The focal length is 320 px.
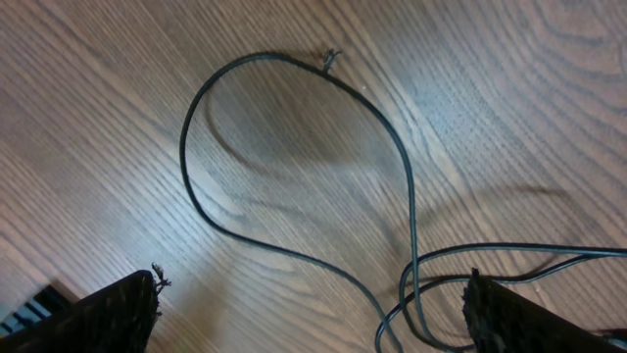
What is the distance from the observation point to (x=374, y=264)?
0.28m

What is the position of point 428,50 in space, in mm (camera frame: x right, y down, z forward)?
(79, -88, 220)

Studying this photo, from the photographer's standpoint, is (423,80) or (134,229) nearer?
(423,80)

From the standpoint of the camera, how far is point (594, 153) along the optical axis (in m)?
0.24

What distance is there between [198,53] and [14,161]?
7.45 inches

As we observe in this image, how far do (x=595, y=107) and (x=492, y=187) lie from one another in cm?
8.8

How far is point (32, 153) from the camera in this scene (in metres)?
0.26

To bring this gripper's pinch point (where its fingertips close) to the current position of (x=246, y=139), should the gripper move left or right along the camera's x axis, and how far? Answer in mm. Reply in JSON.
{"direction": "left", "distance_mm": 52}

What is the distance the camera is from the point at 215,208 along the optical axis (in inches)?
10.56

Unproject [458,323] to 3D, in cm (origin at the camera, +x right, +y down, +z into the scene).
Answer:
(13.3, 13.4, 29.1)

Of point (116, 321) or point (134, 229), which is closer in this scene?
point (116, 321)

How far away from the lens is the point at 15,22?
0.23 m

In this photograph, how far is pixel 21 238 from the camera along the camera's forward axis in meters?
0.29

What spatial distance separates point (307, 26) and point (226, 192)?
14.2 cm

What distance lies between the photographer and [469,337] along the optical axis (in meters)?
0.29

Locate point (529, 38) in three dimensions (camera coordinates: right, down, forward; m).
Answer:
(0.146, -0.094, 0.214)

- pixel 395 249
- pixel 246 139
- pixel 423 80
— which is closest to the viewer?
pixel 423 80

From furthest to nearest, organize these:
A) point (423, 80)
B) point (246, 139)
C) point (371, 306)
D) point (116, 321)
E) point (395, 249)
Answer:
1. point (371, 306)
2. point (395, 249)
3. point (246, 139)
4. point (423, 80)
5. point (116, 321)

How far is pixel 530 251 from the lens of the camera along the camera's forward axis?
0.26 metres

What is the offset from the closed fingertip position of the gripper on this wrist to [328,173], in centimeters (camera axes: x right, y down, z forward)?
(1.2, -3.7, 15.8)

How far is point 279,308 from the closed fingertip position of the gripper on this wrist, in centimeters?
22.4

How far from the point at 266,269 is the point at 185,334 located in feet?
0.39

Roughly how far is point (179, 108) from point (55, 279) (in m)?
0.22

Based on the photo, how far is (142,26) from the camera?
22.6 cm

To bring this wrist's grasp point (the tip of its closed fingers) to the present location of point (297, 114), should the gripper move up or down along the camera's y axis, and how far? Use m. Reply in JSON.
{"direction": "up", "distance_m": 0.081}

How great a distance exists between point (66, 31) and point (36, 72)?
4.2 cm

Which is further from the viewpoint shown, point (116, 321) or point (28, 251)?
point (28, 251)
